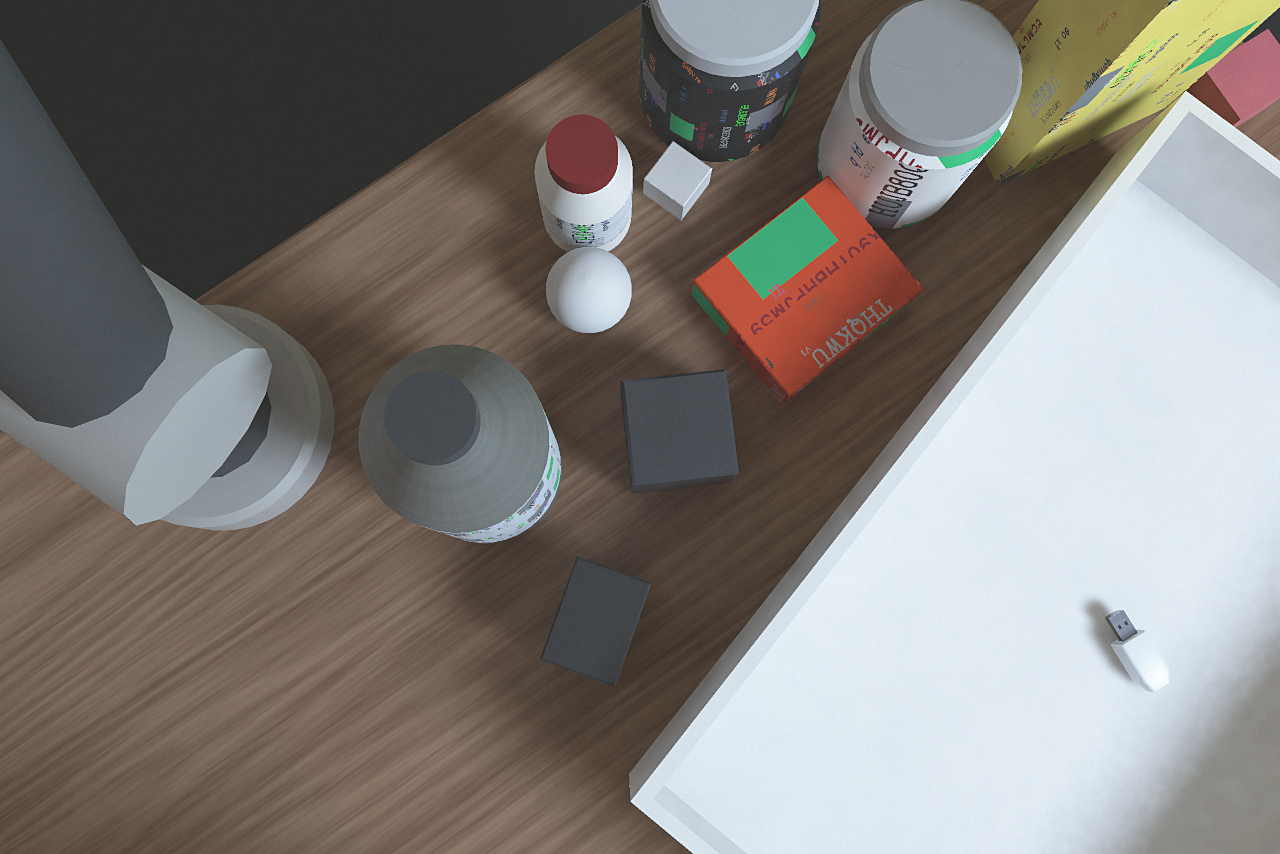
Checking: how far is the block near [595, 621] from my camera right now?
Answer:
52.1 centimeters
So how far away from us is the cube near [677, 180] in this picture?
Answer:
57.4 centimeters
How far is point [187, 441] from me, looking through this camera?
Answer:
43.1 centimeters
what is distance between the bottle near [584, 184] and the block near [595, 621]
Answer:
18.3 centimeters
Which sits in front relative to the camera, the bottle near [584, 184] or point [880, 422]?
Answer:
the bottle near [584, 184]
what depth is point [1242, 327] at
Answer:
58.9 centimeters
